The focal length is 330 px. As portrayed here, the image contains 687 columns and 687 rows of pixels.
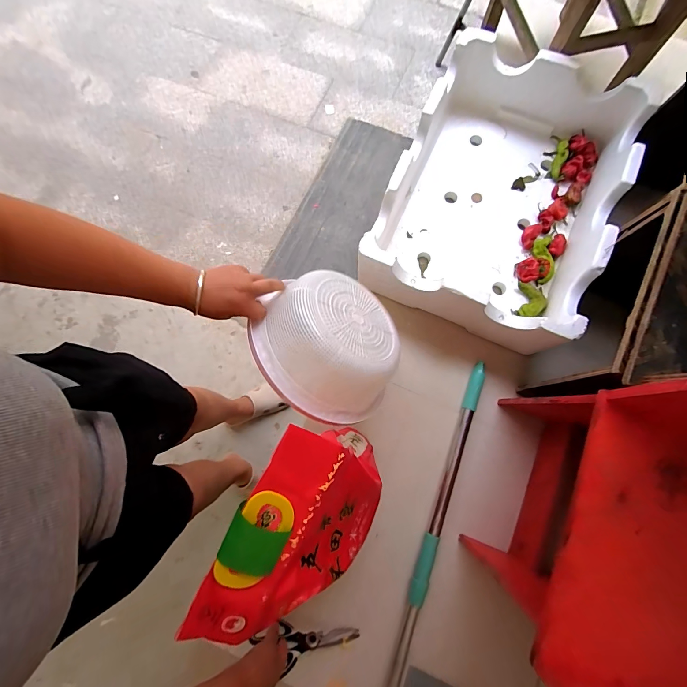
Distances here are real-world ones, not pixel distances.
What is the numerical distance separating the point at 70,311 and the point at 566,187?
1.755m

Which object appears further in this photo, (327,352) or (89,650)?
(89,650)

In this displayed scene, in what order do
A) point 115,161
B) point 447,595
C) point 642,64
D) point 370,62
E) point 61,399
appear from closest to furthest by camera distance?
1. point 61,399
2. point 447,595
3. point 642,64
4. point 115,161
5. point 370,62

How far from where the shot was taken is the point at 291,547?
357mm

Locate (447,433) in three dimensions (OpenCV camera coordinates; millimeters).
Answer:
(224, 194, 718)

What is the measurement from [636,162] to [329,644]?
1.093m

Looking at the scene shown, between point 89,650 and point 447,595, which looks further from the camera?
point 89,650

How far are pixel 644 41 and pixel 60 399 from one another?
1.277 m

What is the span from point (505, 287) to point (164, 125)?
1.712 metres

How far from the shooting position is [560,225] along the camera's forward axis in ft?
2.559

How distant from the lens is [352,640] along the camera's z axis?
25.11 inches

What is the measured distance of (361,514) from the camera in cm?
50.5

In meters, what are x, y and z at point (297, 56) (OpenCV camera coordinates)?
(-0.230, -1.431, 1.666)

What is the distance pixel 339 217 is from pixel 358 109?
56.8 cm

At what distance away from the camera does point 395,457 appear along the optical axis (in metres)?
0.738

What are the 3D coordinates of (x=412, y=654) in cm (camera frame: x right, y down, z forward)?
(13.3, 59.5, 64.0)

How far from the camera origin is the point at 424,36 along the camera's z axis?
1.696 meters

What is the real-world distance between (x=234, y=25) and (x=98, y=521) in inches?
89.44

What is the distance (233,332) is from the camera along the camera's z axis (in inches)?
52.76

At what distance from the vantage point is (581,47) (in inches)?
29.85

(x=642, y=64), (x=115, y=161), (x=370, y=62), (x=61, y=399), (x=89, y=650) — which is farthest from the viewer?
(x=370, y=62)

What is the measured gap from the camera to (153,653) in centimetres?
107.3

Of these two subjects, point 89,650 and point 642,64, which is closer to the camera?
point 642,64
